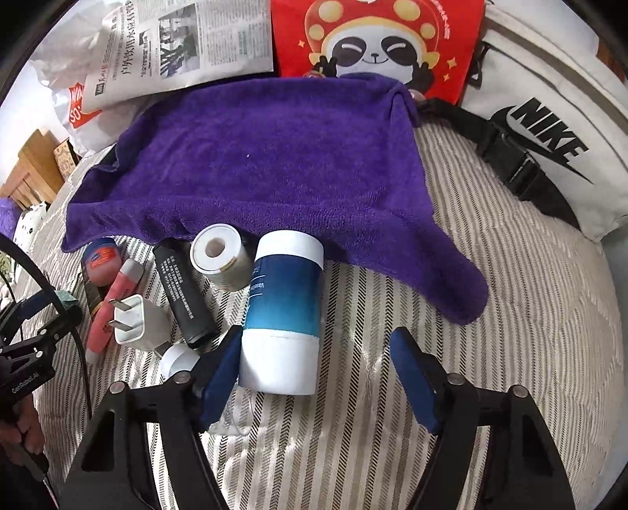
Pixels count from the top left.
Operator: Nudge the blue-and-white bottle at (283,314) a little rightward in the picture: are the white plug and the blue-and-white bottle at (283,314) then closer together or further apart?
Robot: further apart
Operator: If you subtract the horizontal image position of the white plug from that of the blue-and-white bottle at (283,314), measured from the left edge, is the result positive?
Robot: yes
